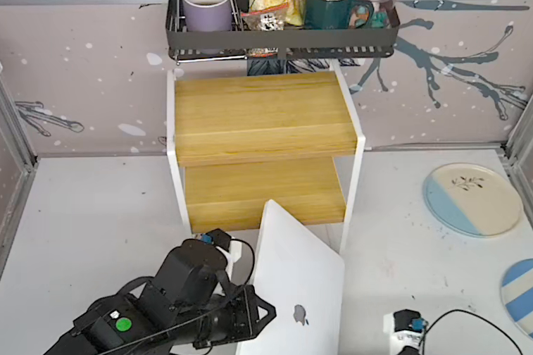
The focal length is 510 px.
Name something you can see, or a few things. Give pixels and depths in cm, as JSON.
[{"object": "cream and blue plate", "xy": [471, 199], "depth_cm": 114.1}, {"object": "purple mug", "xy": [208, 6], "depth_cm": 82.2}]
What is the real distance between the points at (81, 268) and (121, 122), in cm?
37.4
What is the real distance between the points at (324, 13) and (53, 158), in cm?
75.7
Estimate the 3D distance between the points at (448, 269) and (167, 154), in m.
0.636
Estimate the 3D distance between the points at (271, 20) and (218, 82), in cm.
14.0
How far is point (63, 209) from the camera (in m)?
1.166
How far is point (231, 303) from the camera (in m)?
0.645
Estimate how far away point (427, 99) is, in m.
1.219
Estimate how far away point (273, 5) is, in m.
0.869
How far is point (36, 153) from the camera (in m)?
1.268
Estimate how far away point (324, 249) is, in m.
0.890
